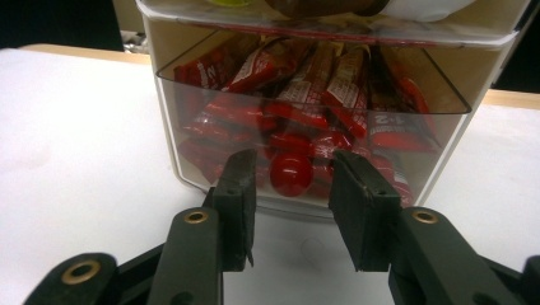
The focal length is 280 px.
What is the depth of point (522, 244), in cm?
15.1
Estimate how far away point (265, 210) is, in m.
0.164
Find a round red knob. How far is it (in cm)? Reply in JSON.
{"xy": [291, 174], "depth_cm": 10.1}
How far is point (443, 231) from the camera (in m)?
0.063
